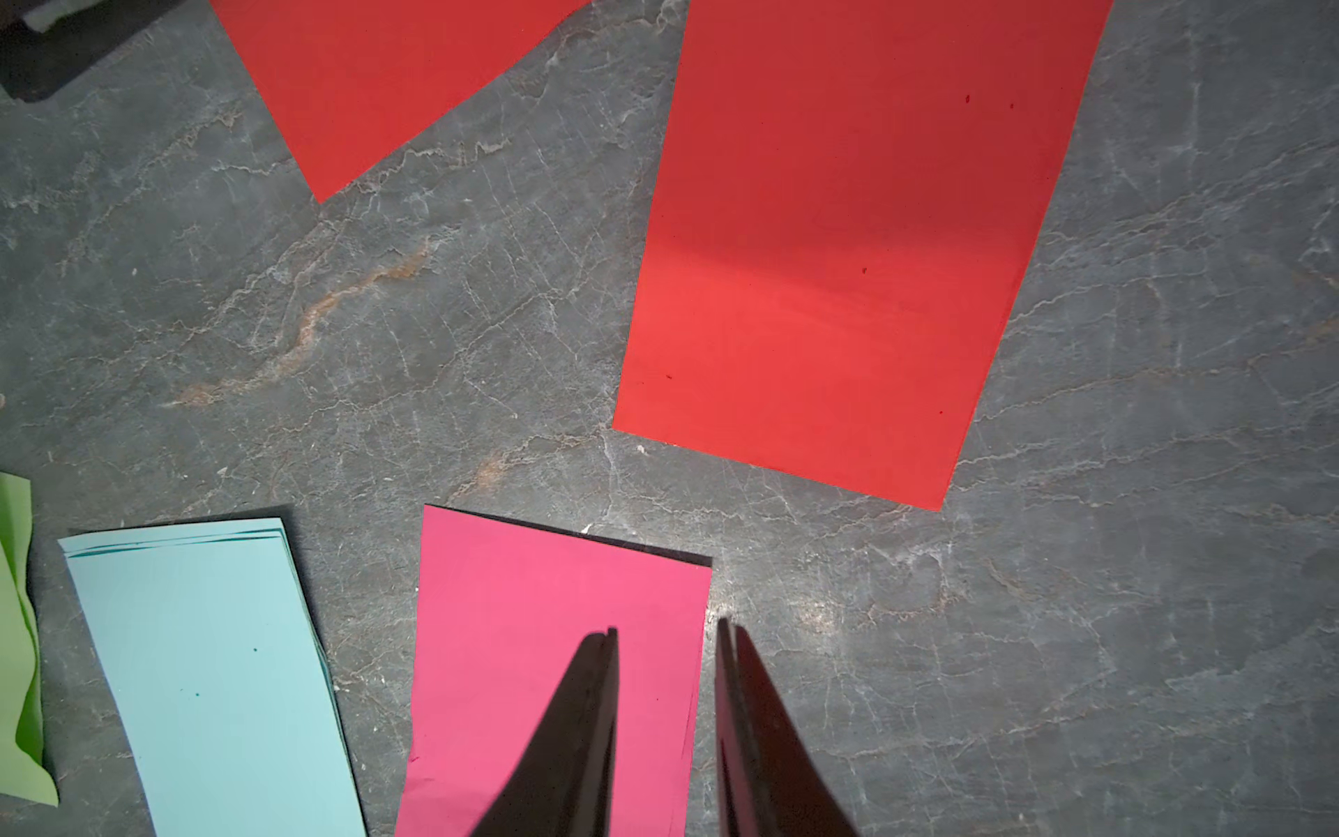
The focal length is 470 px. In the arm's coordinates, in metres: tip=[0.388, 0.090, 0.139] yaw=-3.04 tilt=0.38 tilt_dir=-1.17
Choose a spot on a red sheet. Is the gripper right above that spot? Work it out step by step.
Red sheet: at (360, 71)
Going straight down, the gripper lands at: (693, 491)
Offset right in the image ≈ -0.154 m
Offset up in the image ≈ 0.179 m
Image right, in the arm's axes = (cos(yaw), sin(yaw)) = (cos(-3.04), sin(-3.04)) = (-0.995, -0.101)
Image up, in the arm's axes = (-sin(yaw), cos(yaw)) = (0.101, -0.995)
Move = offset right × image right + offset up × image up = -0.154 × (-0.995, -0.101) + 0.179 × (0.101, -0.995) = (0.171, -0.163) m
New position = tip + move = (0.388, 0.090) + (0.171, -0.163) = (0.559, -0.073) m
Distance to move = √(0.171² + (-0.163)²) = 0.236 m
Lined up (within 0.02 m)? 0.236 ≥ 0.02, so no
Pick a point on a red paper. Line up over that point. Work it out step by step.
Red paper: at (867, 141)
Going straight down, the gripper lands at: (693, 491)
Offset right in the image ≈ 0.070 m
Offset up in the image ≈ 0.142 m
Image right, in the arm's axes = (cos(yaw), sin(yaw)) = (cos(-3.04), sin(-3.04)) = (-0.995, -0.101)
Image up, in the arm's axes = (-sin(yaw), cos(yaw)) = (0.101, -0.995)
Move = offset right × image right + offset up × image up = 0.070 × (-0.995, -0.101) + 0.142 × (0.101, -0.995) = (-0.055, -0.148) m
New position = tip + move = (0.388, 0.090) + (-0.055, -0.148) = (0.333, -0.058) m
Distance to move = √((-0.055)² + (-0.148)²) = 0.158 m
Lined up to begin with (within 0.02 m)? 0.158 ≥ 0.02, so no
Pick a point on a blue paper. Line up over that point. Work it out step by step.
Blue paper: at (211, 658)
Going straight down, the gripper lands at: (693, 491)
Offset right in the image ≈ -0.275 m
Offset up in the image ≈ -0.104 m
Image right, in the arm's axes = (cos(yaw), sin(yaw)) = (cos(-3.04), sin(-3.04)) = (-0.995, -0.101)
Image up, in the arm's axes = (-sin(yaw), cos(yaw)) = (0.101, -0.995)
Move = offset right × image right + offset up × image up = -0.275 × (-0.995, -0.101) + (-0.104) × (0.101, -0.995) = (0.263, 0.131) m
New position = tip + move = (0.388, 0.090) + (0.263, 0.131) = (0.651, 0.221) m
Distance to move = √(0.263² + 0.131²) = 0.294 m
Lined up to begin with (within 0.02 m)? 0.294 ≥ 0.02, so no
